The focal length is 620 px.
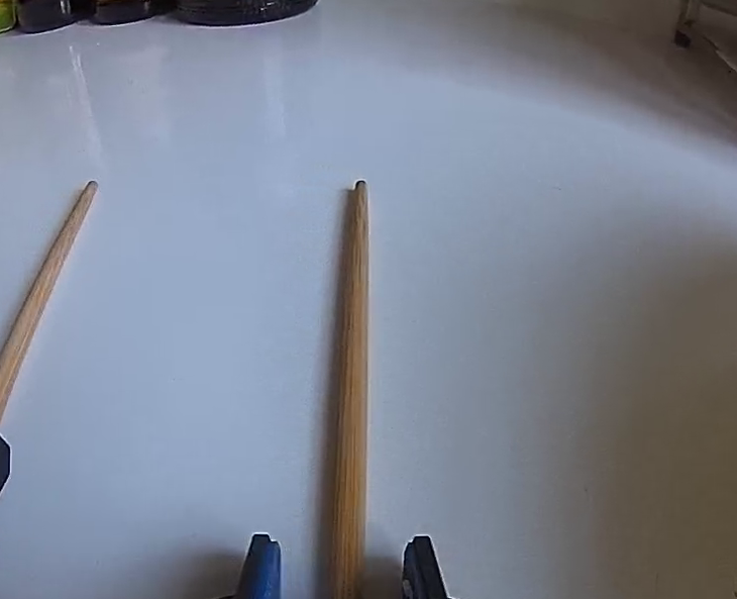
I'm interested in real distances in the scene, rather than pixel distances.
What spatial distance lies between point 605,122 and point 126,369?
257 mm

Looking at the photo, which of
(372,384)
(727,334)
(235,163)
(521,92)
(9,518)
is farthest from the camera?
(521,92)

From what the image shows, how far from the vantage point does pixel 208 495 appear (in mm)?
135

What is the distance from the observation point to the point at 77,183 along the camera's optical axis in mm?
236

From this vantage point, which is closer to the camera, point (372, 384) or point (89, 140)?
point (372, 384)

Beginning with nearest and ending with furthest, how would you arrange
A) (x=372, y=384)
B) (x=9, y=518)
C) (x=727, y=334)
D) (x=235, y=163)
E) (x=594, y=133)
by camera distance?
1. (x=9, y=518)
2. (x=372, y=384)
3. (x=727, y=334)
4. (x=235, y=163)
5. (x=594, y=133)

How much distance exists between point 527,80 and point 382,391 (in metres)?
0.239

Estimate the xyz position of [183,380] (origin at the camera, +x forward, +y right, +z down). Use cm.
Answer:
(16.1, -5.0, 2.1)

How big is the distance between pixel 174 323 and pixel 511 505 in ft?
0.352

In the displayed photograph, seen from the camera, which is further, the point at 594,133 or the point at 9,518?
the point at 594,133

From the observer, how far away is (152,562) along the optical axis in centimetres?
12.2

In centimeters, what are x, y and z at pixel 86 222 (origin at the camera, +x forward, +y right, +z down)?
(21.5, -10.4, -3.2)

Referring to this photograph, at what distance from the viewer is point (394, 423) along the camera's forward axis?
153 millimetres

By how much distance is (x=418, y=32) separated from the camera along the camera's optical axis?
1.233ft

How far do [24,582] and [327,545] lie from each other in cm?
7.2

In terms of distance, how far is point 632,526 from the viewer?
134 mm

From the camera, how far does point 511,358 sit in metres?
0.171

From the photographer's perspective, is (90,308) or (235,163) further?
(235,163)

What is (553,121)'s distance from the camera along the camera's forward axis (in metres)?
0.290

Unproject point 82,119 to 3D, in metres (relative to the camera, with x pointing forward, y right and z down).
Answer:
(0.282, -0.141, -0.097)

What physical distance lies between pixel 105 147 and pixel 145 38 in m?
0.162

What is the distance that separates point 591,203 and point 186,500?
18.7 cm

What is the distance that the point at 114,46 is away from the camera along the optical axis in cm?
36.6
